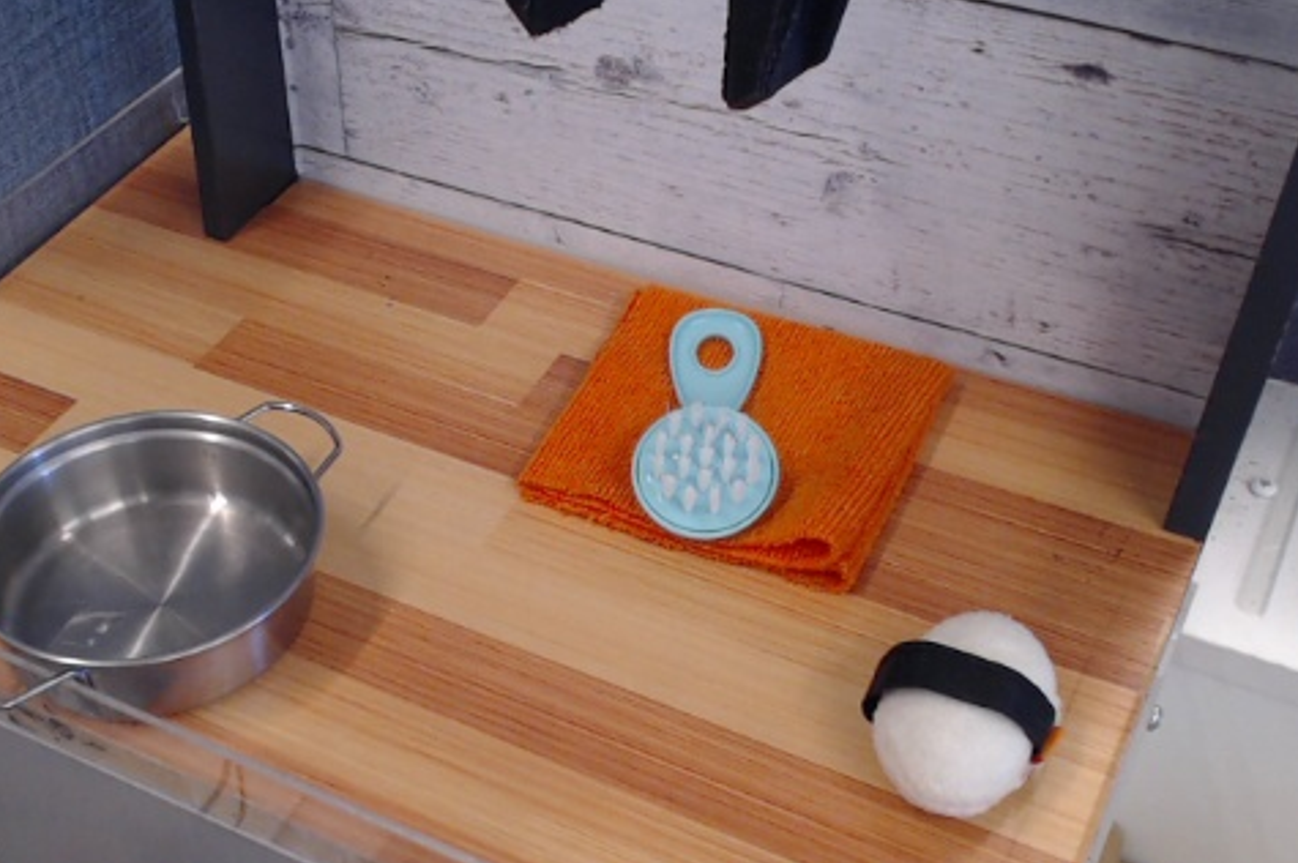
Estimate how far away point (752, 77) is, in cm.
32.9
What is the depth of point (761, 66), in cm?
32.6
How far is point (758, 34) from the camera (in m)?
0.32
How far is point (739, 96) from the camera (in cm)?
33.4
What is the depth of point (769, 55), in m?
0.32
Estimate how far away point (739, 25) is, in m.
0.32
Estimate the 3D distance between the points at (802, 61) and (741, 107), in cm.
1.8
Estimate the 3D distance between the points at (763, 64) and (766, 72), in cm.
0.2
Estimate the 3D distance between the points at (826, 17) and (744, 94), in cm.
2.4
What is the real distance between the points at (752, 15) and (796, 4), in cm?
0.9
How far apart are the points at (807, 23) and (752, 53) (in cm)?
2.1
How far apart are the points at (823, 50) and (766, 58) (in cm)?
2.3
